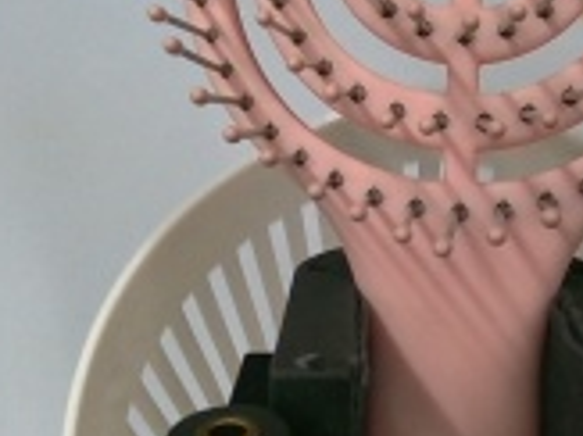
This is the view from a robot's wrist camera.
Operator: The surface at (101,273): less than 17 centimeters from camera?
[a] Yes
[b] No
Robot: [b] No
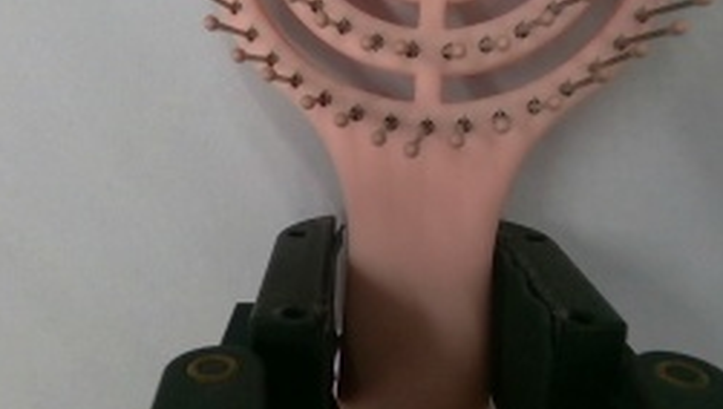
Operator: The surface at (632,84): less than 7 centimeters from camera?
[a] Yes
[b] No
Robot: [b] No
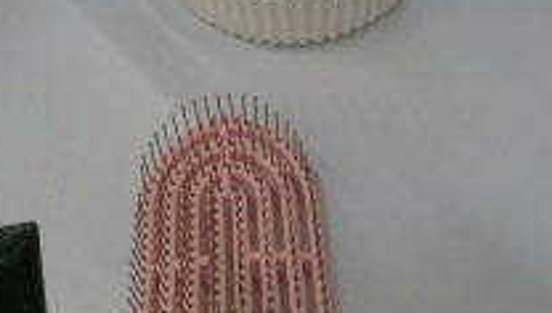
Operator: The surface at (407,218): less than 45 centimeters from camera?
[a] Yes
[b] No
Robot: [a] Yes
